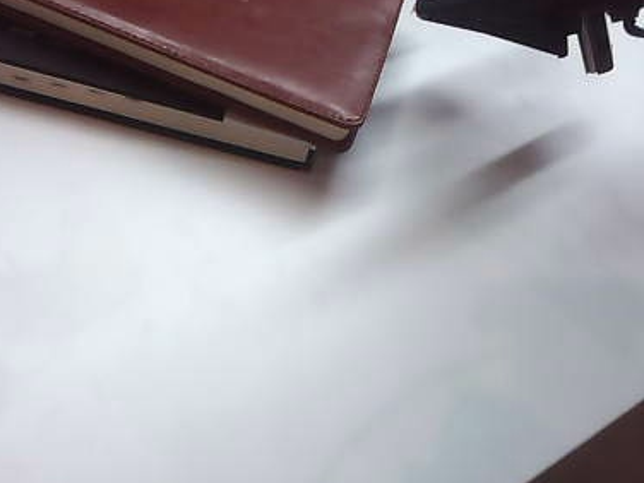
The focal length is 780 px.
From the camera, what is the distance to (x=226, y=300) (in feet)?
1.236

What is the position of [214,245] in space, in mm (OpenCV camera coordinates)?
(-54, 2, 392)

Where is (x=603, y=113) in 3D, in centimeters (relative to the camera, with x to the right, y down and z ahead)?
(18.7, -8.4, 53.3)

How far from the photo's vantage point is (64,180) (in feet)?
1.279

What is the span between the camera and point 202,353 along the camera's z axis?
0.357m

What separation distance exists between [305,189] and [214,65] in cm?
8.1

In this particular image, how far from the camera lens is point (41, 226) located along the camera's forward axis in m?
0.372

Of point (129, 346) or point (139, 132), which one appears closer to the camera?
point (129, 346)

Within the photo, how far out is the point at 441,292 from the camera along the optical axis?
415 millimetres

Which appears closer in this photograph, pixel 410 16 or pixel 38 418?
pixel 38 418

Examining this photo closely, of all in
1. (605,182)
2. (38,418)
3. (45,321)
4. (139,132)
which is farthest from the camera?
(605,182)

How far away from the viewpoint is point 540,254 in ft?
1.472

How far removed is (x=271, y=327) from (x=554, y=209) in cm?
19.9

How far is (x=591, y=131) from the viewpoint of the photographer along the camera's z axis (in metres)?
0.520

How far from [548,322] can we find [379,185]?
12.0 centimetres

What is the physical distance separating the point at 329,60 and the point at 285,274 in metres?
0.117

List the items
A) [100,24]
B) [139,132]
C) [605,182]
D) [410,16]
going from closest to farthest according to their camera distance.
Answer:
[100,24] < [139,132] < [605,182] < [410,16]

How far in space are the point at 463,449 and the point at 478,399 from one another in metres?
0.029

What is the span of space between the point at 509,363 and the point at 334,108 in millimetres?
159

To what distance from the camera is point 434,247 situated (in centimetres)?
43.0

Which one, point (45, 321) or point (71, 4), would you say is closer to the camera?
point (45, 321)

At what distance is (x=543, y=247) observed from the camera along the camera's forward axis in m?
0.452

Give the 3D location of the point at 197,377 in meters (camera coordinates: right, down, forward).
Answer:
(-0.057, 0.062, 0.350)
